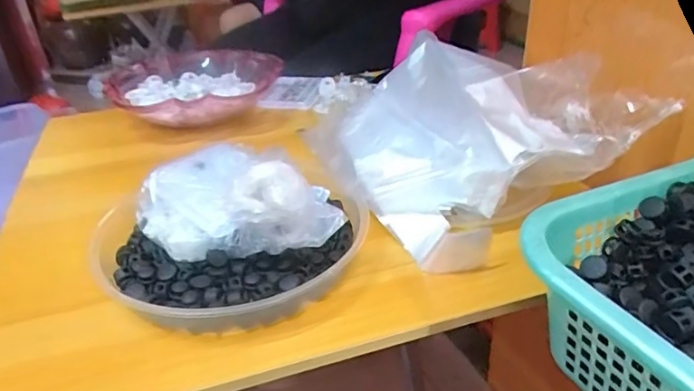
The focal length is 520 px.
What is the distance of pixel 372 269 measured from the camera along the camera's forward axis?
0.453 metres

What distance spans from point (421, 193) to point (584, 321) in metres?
0.214

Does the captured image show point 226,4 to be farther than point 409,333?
Yes

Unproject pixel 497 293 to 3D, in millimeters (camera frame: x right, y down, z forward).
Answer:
(123, 80, 424)

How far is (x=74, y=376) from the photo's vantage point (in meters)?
0.357

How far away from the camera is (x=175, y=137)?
72.1cm

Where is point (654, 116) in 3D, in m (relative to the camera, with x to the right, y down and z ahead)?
(0.293, -0.075, 0.495)

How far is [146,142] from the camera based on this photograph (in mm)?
709

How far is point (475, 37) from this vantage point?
1211mm

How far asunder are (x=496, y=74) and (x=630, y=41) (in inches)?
5.54

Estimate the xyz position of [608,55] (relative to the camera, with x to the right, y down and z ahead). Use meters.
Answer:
(0.286, -0.153, 0.570)

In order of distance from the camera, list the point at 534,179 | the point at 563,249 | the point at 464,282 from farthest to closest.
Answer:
1. the point at 534,179
2. the point at 464,282
3. the point at 563,249

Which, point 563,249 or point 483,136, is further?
point 483,136

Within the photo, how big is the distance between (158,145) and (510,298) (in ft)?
1.633

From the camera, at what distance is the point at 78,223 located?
53.5 centimetres

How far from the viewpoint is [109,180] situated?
60.9cm

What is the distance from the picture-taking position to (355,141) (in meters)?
0.591

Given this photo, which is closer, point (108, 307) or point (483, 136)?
point (108, 307)

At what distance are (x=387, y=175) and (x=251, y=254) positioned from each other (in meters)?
0.170

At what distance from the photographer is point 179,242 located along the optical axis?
42.9 centimetres

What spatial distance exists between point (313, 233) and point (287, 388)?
2.384 ft

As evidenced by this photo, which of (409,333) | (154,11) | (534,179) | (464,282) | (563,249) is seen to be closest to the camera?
(563,249)
